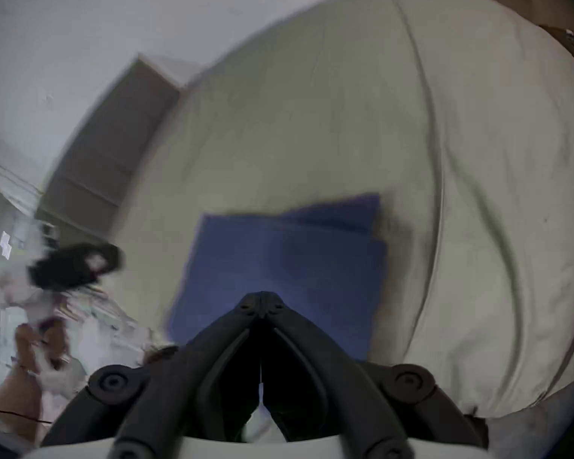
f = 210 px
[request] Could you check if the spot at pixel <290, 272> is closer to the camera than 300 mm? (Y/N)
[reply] Y
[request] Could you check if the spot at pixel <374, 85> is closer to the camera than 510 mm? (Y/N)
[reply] Y
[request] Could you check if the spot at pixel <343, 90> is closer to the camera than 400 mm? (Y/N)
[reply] Y
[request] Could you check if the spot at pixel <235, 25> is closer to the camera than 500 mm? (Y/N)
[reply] N
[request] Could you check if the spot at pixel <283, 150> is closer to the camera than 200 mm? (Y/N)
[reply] N
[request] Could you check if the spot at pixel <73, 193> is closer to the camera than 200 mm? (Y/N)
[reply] N
